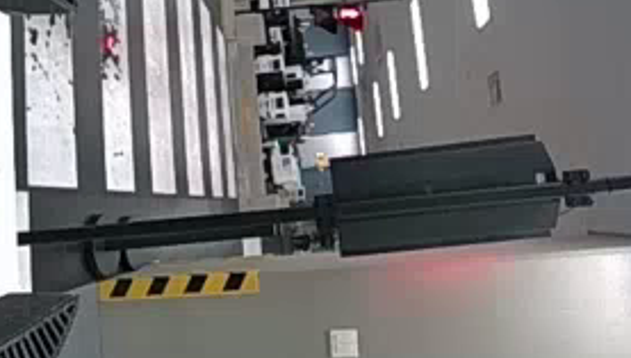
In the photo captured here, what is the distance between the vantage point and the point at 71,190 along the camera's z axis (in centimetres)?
217.3

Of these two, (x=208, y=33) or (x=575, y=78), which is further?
(x=208, y=33)

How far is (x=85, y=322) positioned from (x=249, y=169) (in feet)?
15.686

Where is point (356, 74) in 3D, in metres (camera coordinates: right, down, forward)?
(0.552, -1.468, 6.935)

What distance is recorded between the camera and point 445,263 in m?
2.326

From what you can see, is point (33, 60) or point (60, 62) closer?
point (33, 60)

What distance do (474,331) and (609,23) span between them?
169.3 cm

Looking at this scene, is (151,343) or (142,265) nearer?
(151,343)

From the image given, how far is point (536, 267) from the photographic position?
230.6cm

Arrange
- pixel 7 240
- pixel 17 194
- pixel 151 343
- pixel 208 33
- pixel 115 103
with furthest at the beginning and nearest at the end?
pixel 208 33 > pixel 115 103 > pixel 151 343 > pixel 17 194 > pixel 7 240

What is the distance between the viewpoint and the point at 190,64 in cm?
460.2

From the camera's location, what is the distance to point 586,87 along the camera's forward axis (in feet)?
9.347

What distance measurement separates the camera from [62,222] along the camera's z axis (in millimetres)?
2063

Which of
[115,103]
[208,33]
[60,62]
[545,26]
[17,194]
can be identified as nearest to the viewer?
[17,194]

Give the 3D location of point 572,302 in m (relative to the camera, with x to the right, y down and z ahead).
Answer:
(1.095, 0.525, 2.292)

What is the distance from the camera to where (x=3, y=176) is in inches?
21.51

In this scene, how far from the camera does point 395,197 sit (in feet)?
5.416

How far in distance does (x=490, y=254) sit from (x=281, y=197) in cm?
484.2

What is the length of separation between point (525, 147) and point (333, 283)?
1.065 metres

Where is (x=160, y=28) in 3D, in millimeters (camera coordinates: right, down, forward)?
(-1226, -1192, 3741)

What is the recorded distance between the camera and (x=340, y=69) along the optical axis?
6.949 m

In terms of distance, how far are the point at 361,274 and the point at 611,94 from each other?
158.6cm

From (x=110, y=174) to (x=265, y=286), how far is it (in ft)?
3.486
